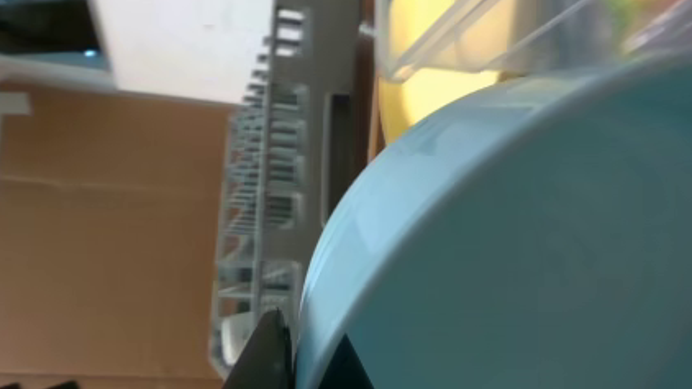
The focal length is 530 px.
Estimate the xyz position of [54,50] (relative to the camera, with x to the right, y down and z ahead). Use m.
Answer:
(-0.630, -0.312, 1.075)

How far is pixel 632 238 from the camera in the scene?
0.127m

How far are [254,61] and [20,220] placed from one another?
23.34 inches

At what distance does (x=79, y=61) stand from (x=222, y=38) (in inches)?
17.82

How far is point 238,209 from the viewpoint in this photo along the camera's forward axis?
38.97 inches

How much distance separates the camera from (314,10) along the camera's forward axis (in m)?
0.590

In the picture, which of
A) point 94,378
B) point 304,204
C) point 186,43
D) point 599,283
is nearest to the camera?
point 599,283

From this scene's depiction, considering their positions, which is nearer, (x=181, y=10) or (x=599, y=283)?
(x=599, y=283)

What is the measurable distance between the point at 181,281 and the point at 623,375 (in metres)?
1.077

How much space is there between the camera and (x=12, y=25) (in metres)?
1.028

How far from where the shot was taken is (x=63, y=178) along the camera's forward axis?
42.82 inches

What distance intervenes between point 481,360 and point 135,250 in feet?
3.561

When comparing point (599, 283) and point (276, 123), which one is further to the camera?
point (276, 123)

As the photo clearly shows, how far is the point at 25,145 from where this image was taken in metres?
1.080

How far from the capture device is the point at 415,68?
0.186 metres

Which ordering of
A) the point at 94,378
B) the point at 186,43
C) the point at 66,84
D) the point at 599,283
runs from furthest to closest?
the point at 66,84
the point at 94,378
the point at 186,43
the point at 599,283

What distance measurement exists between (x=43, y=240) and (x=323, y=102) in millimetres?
797

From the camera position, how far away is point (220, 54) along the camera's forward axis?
97.0 centimetres

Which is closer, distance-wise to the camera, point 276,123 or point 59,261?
point 276,123

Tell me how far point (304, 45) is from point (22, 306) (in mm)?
842

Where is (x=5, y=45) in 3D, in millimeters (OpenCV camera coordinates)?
(-725, -317, 1045)

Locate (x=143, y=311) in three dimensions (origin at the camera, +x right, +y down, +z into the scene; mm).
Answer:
(-422, 242, 1085)

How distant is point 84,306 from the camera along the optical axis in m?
1.053
